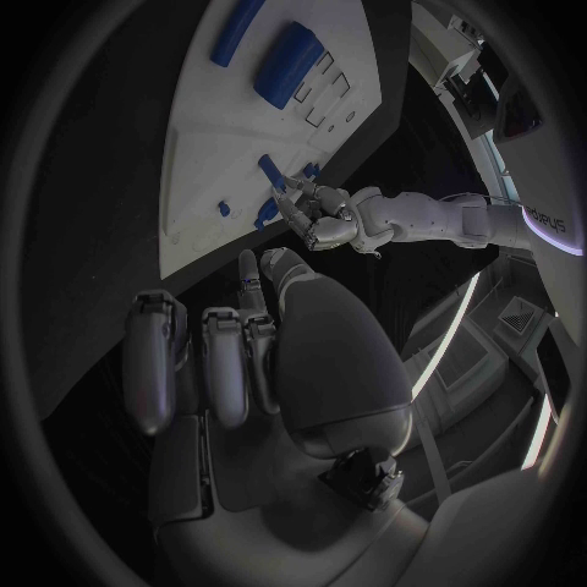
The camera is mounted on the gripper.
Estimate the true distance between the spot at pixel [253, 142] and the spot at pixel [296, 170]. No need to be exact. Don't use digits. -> Sixteen centimetres
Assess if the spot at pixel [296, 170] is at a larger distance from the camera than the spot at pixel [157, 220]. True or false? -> True
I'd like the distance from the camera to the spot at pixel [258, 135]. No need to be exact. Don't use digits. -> Fifteen centimetres
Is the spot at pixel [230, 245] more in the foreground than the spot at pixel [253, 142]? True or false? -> False
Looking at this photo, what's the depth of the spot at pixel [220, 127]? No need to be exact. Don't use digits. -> Eleven centimetres
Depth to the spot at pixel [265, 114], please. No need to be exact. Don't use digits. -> Fourteen centimetres
